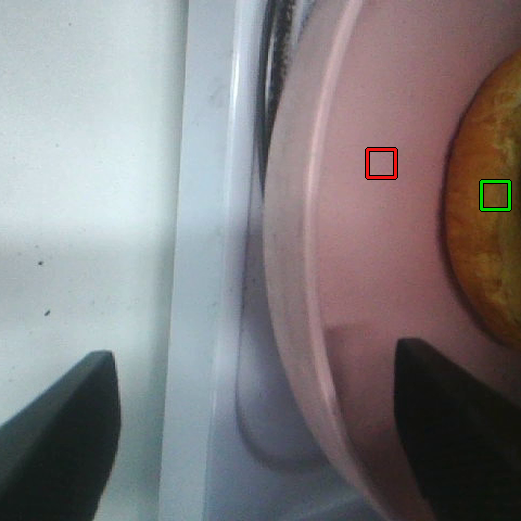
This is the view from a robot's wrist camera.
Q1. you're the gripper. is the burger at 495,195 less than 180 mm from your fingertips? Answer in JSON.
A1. {"estimate": true}

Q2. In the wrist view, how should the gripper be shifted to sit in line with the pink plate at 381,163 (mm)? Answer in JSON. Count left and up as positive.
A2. {"left_mm": -40, "up_mm": 36}

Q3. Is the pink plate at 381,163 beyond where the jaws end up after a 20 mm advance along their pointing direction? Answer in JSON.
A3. {"estimate": true}

